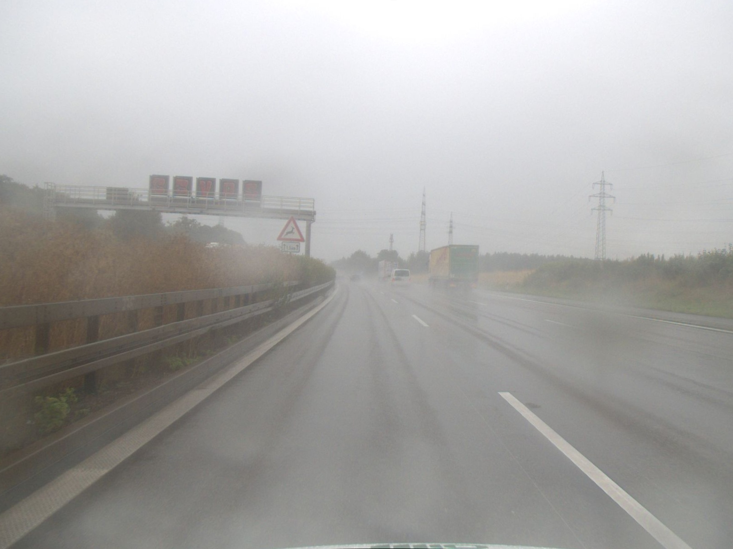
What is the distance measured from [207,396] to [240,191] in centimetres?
2205

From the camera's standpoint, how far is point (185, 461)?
5775 millimetres

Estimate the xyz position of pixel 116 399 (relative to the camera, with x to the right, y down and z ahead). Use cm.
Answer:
(-260, 124, 781)

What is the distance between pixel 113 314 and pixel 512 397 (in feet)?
17.0

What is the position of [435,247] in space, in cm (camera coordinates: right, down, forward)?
(585, -217, 6244)

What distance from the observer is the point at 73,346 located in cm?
867

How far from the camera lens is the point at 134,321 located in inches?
390

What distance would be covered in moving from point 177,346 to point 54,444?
631cm

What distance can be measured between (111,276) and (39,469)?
13.2 feet

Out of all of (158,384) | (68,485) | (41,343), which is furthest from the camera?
(158,384)

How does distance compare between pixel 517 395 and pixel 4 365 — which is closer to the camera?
pixel 4 365

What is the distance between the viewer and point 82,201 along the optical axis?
199ft

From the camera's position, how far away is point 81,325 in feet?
28.5

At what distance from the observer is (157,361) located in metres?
10.7

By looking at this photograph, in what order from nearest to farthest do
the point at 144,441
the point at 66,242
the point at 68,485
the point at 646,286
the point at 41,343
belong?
the point at 68,485 < the point at 144,441 < the point at 41,343 < the point at 66,242 < the point at 646,286

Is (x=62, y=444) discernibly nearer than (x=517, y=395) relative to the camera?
Yes

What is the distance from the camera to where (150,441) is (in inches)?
261

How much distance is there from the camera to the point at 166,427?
742 centimetres

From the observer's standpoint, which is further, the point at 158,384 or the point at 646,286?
the point at 646,286

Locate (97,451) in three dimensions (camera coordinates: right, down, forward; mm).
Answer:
(-2195, 1377, 6121)

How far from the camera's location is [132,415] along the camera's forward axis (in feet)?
24.9

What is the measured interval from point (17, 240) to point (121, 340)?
255 cm

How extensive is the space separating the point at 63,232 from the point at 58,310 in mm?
1053
